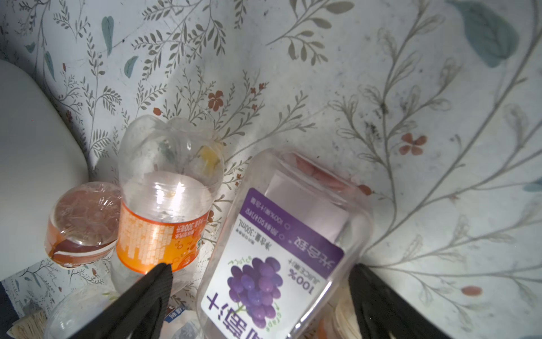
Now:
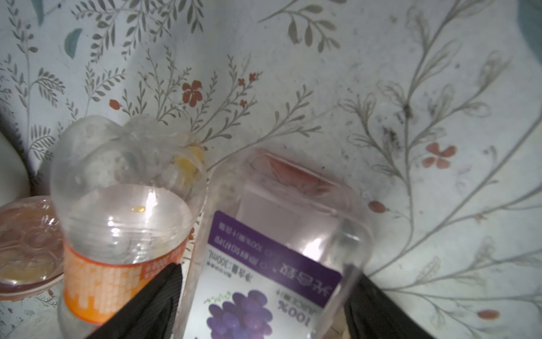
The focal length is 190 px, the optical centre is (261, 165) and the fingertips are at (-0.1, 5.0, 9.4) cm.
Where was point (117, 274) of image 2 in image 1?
[157, 230]
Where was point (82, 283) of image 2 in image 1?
[132, 236]
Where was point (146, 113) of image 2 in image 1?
[180, 117]
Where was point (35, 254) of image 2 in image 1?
[94, 225]
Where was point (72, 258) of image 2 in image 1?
[128, 215]
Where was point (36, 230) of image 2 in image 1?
[95, 208]
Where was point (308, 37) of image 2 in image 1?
[303, 54]
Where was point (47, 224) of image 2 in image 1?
[102, 204]
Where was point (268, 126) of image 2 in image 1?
[273, 124]
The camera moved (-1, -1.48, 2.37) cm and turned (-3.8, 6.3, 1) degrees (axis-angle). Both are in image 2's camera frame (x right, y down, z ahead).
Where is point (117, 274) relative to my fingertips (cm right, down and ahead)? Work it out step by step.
Match in image 1: (157, 230)
Lens distortion: small
Corrected for the turn = (157, 230) rotated by (3.8, -6.3, -1) degrees = (132, 222)
Parallax in y = 222 - 274 = -52 px
Pixels from centre = 222 - 165 = 57 px
Depth = (focal length * move down - pixels from centre * move ahead) / parallax = (190 * (-1.48) - 57 * 2.37) / (-52) = (-281.2 - 135.09) / (-52) = -416.29 / (-52) = 8.0 cm
Right of the camera ~ -6.0 cm
Down from the camera ~ 4.3 cm
From the fingertips = (right, down, depth) - fingertips = (-6.0, 4.3, 8.0) - (-0.1, 5.0, 9.4) = (-5.9, -0.7, -1.4) cm
Between the fingers? no
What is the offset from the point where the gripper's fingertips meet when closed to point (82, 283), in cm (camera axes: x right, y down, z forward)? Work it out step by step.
Match in image 1: (132, 236)
Lens distortion: small
Corrected for the turn = (132, 236) rotated by (3.8, -6.3, -1) degrees = (104, 230)
Parallax in y = 230 - 283 = -53 px
Pixels from centre = 230 - 165 = 65 px
Depth = (focal length * move down - pixels from centre * move ahead) / parallax = (190 * (-1.48) - 65 * 2.37) / (-53) = (-281.2 - 154.05) / (-53) = -435.25 / (-53) = 8.2 cm
Right of the camera ~ -7.7 cm
Down from the camera ~ 4.8 cm
From the fingertips = (right, down, depth) - fingertips = (-7.7, 4.8, 8.2) - (-0.1, 5.0, 9.4) = (-7.6, -0.2, -1.2) cm
Between the fingers? no
